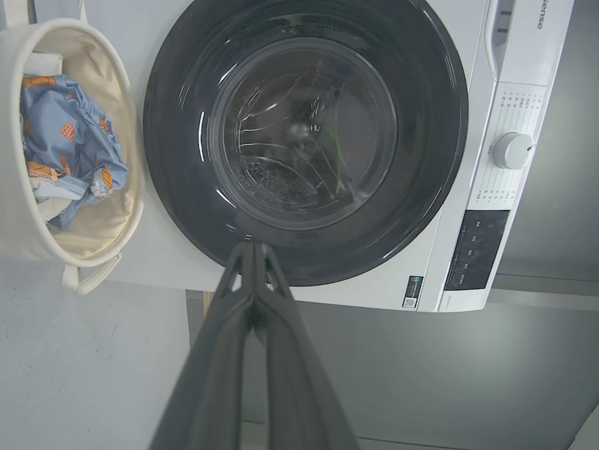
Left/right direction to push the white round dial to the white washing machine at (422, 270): left.
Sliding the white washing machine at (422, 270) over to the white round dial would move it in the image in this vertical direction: up.
